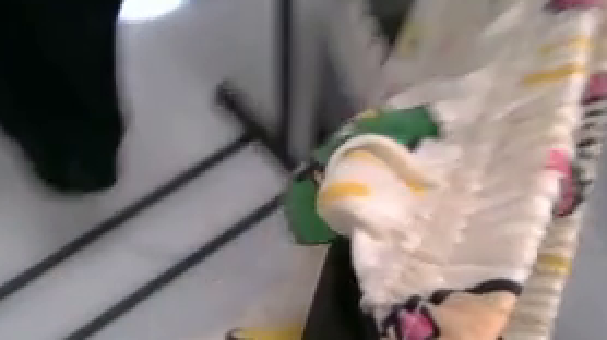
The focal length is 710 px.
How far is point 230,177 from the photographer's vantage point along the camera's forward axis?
1.256 m

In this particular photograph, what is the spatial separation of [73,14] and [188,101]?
646 mm

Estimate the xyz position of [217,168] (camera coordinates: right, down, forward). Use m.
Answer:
(-0.152, 0.002, 1.263)

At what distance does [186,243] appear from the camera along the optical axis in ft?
3.859

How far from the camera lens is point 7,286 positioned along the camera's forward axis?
110.3 centimetres

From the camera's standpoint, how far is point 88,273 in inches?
44.46

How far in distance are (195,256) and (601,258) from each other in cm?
70.3

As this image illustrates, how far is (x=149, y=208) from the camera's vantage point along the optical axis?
3.961 ft

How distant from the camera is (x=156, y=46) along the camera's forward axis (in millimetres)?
1432

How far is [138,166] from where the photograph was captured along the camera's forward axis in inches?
49.69

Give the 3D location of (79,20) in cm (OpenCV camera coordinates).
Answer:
(-21.8, -14.3, 71.6)

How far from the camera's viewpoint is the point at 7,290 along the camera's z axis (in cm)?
109.7

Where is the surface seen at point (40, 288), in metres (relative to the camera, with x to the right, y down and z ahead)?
(-0.414, 0.189, 1.108)

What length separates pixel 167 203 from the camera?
3.991ft
